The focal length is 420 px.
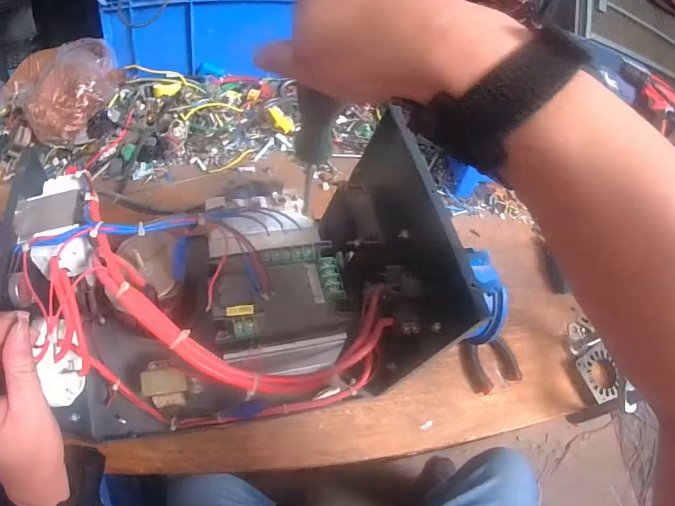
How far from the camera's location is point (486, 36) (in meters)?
0.13

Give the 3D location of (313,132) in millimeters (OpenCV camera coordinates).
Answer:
(-17, -81, 274)

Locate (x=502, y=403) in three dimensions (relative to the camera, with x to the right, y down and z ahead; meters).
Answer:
(0.187, 0.171, 0.428)

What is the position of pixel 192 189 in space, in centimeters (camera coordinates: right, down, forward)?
(-18.6, -8.3, 51.1)

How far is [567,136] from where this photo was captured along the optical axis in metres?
0.12

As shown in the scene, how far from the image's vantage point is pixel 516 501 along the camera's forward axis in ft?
1.65

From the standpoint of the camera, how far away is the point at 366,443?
15.10 inches

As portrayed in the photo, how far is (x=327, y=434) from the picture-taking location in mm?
382

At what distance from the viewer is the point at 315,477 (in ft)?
3.33

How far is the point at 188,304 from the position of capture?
36.9cm

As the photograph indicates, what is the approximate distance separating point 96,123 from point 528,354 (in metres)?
0.68

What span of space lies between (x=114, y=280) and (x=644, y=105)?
41.15 inches

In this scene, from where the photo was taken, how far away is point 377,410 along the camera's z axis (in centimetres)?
40.6

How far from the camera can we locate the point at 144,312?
245 millimetres

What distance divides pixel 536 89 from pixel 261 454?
1.228 ft
